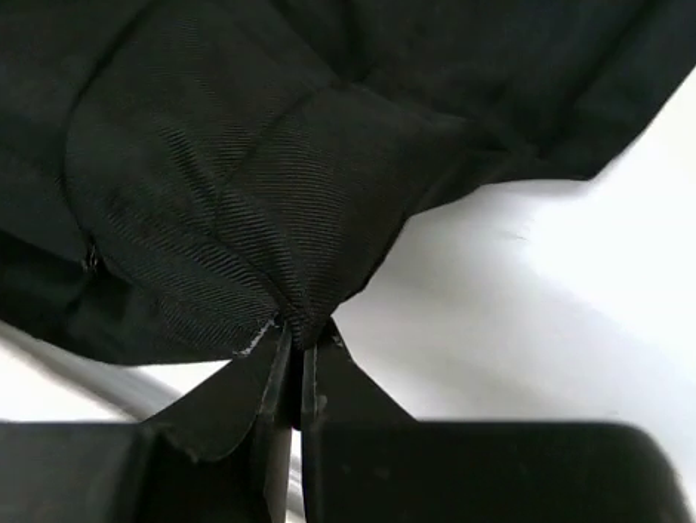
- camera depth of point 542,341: 259 mm
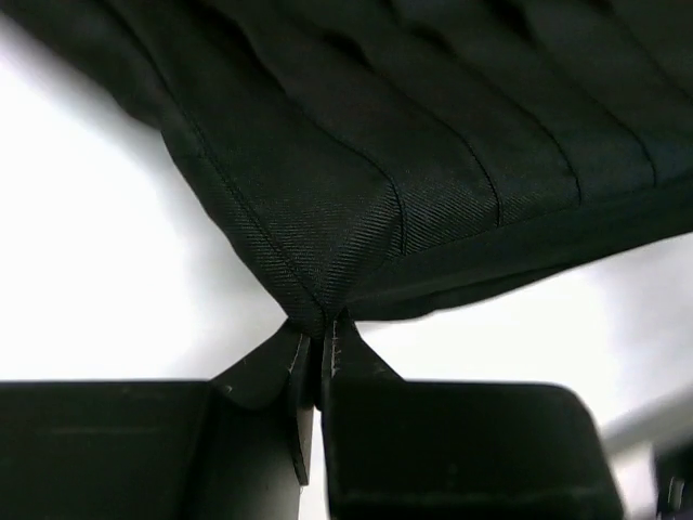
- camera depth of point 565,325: 391 mm
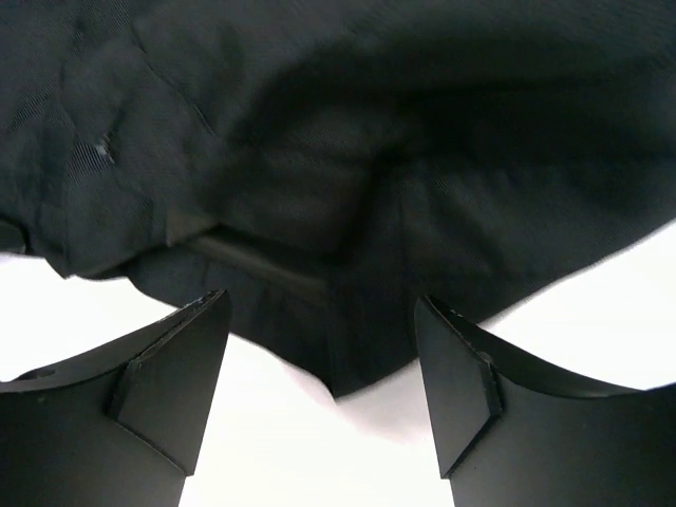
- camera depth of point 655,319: 155 mm
